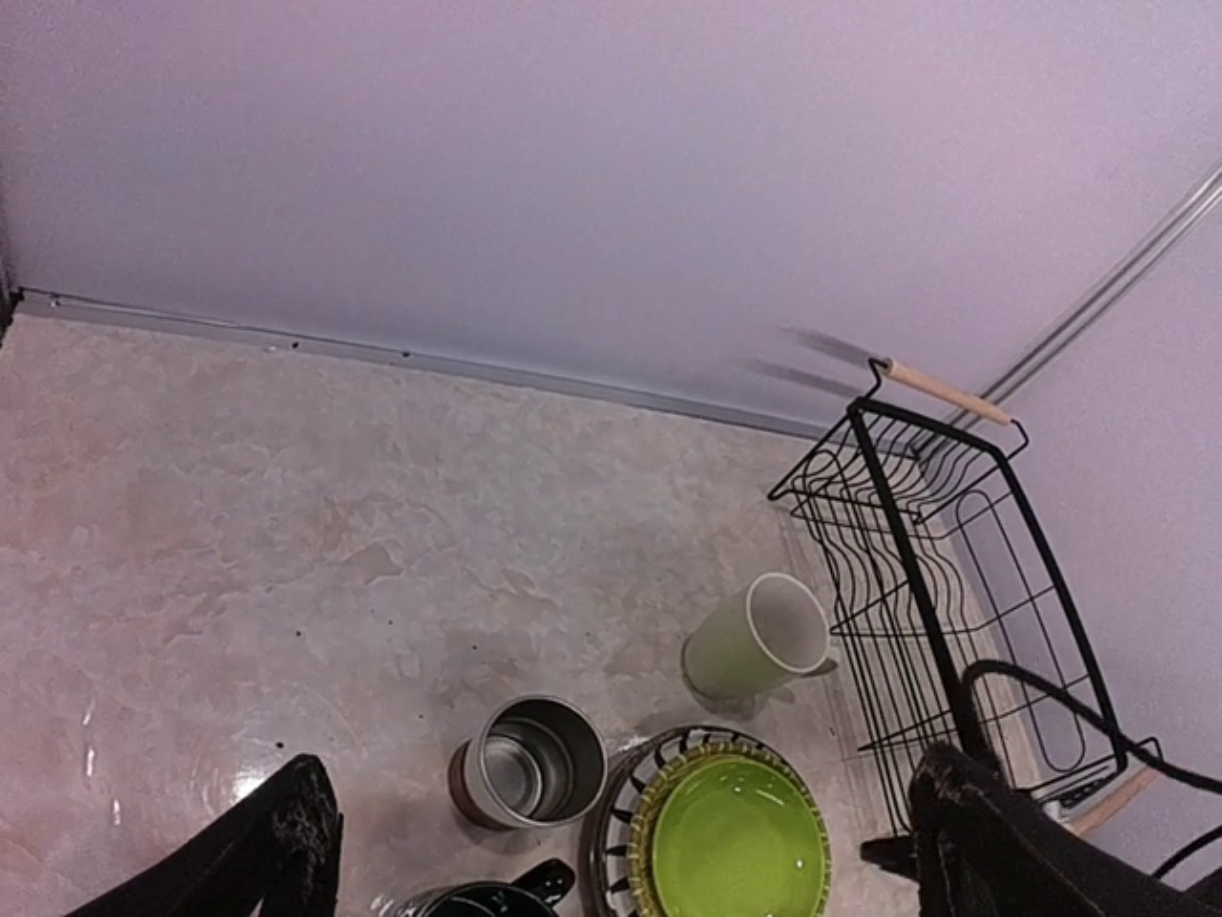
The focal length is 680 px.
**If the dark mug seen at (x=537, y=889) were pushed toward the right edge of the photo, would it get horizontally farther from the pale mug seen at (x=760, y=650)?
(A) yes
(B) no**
B

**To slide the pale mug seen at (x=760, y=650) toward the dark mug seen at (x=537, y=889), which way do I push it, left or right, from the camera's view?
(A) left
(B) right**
A

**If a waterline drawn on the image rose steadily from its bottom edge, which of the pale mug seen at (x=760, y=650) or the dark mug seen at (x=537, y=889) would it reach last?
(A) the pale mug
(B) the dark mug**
A

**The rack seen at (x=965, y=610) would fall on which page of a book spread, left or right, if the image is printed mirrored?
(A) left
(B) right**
A

